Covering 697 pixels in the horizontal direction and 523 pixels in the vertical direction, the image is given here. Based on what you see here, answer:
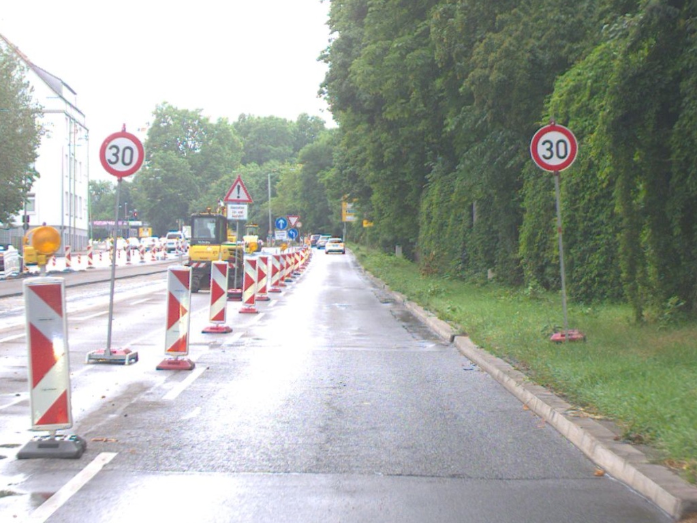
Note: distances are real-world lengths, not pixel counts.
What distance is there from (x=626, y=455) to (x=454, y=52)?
4604 cm

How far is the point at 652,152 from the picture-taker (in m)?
33.4

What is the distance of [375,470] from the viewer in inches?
626

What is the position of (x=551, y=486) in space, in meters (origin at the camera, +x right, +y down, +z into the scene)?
(1.30, 1.43, 14.93)

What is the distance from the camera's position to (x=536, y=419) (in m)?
20.9

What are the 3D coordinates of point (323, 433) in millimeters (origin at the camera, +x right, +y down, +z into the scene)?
(-198, 1385, 18966)

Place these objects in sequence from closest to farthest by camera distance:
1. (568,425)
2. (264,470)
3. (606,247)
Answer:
1. (264,470)
2. (568,425)
3. (606,247)

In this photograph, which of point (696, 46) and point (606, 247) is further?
point (606, 247)

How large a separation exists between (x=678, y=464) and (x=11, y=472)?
171 inches

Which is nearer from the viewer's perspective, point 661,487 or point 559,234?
point 661,487

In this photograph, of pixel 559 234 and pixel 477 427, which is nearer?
pixel 477 427

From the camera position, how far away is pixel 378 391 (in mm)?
24765

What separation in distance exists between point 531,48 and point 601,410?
31.2 meters

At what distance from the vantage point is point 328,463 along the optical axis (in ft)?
53.6

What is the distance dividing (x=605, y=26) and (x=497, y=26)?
536 centimetres

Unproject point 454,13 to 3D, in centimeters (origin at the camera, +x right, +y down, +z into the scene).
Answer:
(258, -598, 5680)

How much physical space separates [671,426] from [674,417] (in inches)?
4.2

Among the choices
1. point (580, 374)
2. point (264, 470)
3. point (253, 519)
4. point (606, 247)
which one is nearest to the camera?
point (253, 519)

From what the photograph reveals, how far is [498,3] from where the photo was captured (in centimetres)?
5497

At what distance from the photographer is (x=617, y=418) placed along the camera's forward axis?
19.1 meters

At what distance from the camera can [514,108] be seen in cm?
5204

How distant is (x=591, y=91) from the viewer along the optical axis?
1789 inches

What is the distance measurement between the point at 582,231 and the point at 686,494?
32.2m
